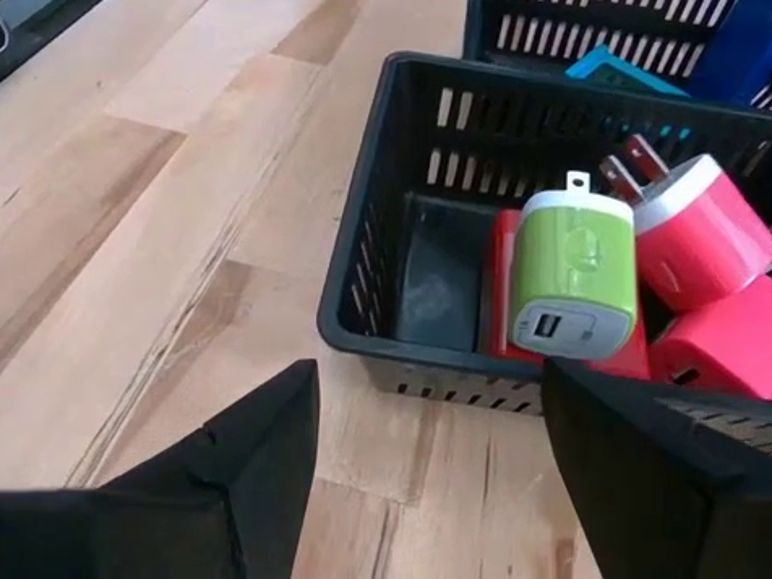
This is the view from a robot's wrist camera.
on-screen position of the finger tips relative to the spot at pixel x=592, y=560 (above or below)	above
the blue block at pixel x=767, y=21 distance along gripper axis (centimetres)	13.7
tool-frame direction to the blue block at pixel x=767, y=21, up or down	up
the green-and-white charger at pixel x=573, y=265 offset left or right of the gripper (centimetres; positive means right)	3.2
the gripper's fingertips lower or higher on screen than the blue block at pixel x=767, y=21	lower
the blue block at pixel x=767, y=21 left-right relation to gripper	right
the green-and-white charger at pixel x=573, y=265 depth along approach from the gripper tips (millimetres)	21
